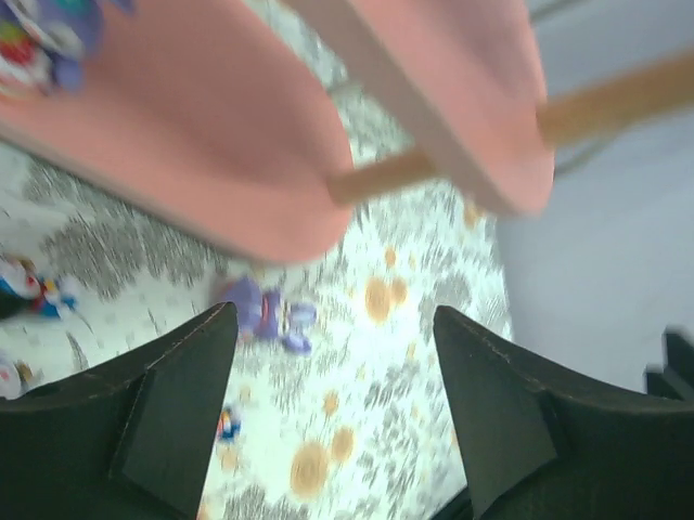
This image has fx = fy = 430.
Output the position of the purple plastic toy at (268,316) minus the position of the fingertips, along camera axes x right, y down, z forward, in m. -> (-0.046, 0.018, 0.136)
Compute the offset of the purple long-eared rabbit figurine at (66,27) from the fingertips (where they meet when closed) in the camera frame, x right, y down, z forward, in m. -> (-0.108, -0.113, 0.020)
